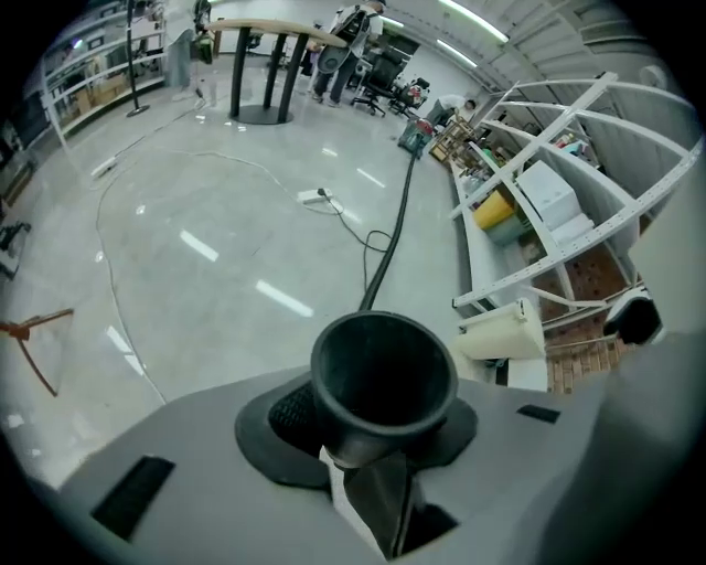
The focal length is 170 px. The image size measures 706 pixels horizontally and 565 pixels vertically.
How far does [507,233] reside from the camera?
3.585ft

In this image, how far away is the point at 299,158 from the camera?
2.920ft

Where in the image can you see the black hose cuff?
[387, 373]

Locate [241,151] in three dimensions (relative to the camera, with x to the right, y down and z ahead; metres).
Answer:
(-0.673, -0.773, 0.734)

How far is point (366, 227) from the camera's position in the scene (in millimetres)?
855

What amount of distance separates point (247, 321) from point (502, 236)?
1823 mm

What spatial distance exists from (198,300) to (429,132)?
256.6cm

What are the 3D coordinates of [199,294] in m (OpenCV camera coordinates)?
(-0.513, 0.042, 0.437)

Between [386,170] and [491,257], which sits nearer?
[491,257]

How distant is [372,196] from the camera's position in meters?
0.995

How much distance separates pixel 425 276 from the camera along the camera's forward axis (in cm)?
91.1

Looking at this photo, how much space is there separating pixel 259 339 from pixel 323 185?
2.718 ft

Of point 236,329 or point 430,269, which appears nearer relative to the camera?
point 236,329

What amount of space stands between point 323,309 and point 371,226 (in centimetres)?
52.5

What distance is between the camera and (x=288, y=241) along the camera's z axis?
2.110 feet

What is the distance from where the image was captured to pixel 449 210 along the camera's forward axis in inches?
58.17

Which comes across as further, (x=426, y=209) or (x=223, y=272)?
(x=426, y=209)

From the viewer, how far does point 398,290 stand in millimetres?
788
